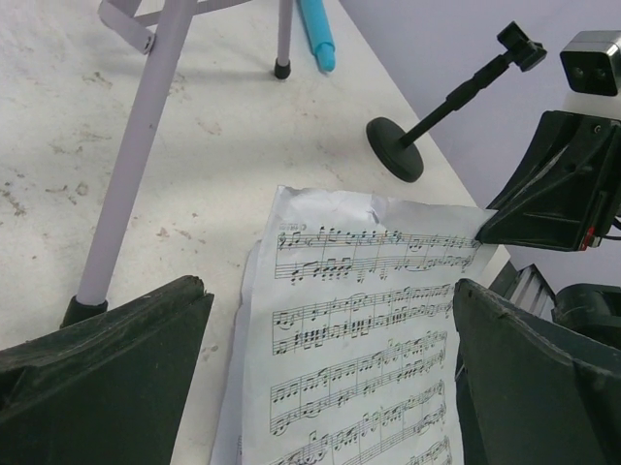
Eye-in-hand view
In terms of distance from the camera, does the point at (x=396, y=344) exceed the point at (x=310, y=405)? (yes/no) Answer: Yes.
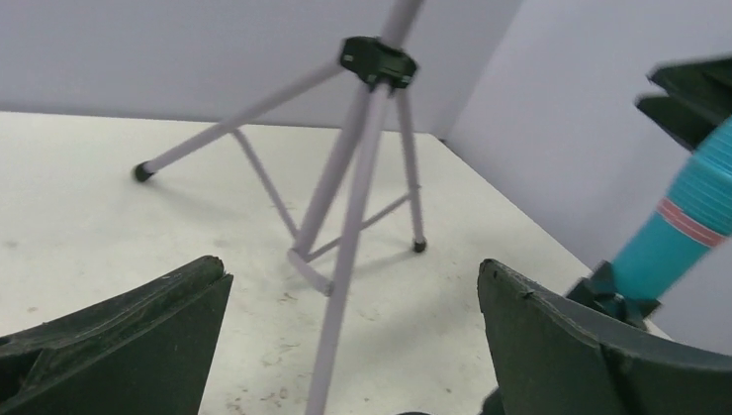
In terms of distance from the camera, does the point at (x=534, y=270) exceed the point at (x=125, y=150)? (yes/no) Answer: Yes.
